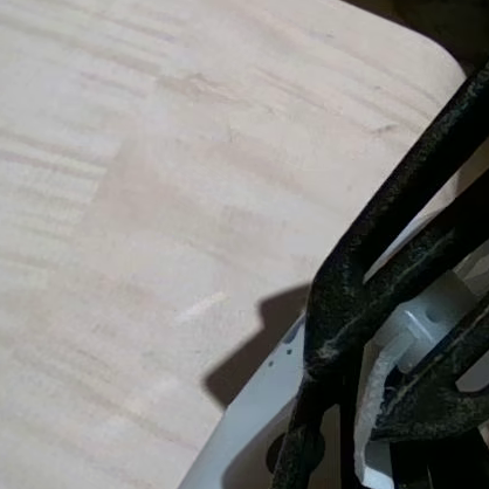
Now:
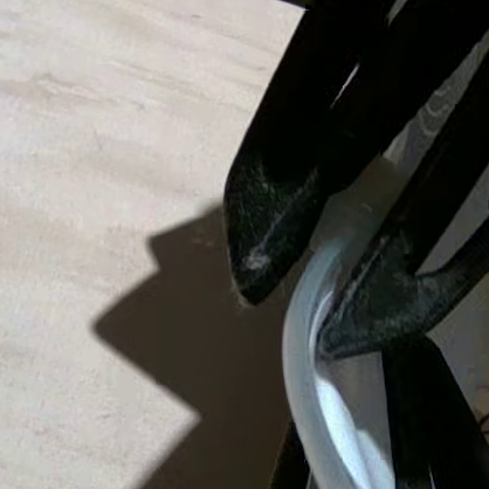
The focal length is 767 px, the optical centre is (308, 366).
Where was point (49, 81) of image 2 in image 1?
[200, 80]
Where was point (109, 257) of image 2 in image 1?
[221, 230]
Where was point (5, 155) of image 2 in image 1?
[156, 137]
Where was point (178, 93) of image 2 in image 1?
[303, 101]
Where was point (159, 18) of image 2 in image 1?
[299, 35]
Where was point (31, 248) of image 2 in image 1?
[163, 214]
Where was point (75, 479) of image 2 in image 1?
[165, 393]
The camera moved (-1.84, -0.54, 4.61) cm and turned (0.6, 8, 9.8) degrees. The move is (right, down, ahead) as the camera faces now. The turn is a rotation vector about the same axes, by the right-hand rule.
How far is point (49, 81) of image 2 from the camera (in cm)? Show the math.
Same point in image 1: (200, 80)
Lens distortion: small
With the camera's turn undone = (200, 80) rotated by (-0.6, -8, -9.8) degrees = (40, 112)
Shift in y = 112 - 81 = 31 px
Pixels from centre = 112 - 366 = -254 px
Depth = (focal length · move down - pixels from centre · move ahead) / shift = (767 · (-0.54) - (-254) · 4.61) / 31 = (-414.18 - (-1170.94)) / 31 = 756.76 / 31 = 24.4 cm
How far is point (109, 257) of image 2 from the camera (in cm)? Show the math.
Same point in image 1: (221, 230)
Lens distortion: small
With the camera's turn undone = (221, 230) rotated by (-0.6, -8, -9.8) degrees = (89, 261)
Shift in x = 89 - 109 = -20 px
Pixels from centre = 89 - 308 = -219 px
Depth = (focal length · move right - pixels from centre · move ahead) / shift = (767 · (-1.84) - (-219) · 4.61) / (-20) = (-1411.28 - (-1009.59)) / (-20) = -401.69 / (-20) = 20.1 cm
